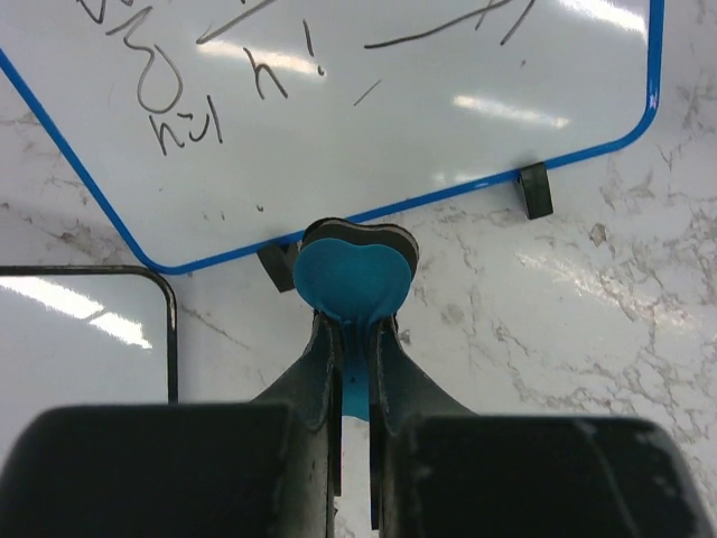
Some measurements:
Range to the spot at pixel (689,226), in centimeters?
roughly 24.6 cm
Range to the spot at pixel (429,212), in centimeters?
roughly 27.3 cm
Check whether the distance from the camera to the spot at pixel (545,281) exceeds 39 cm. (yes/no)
no
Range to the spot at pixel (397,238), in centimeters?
roughly 13.3 cm
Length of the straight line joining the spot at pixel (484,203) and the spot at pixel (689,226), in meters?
roughly 0.114 m
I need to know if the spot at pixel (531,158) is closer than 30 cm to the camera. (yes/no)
yes
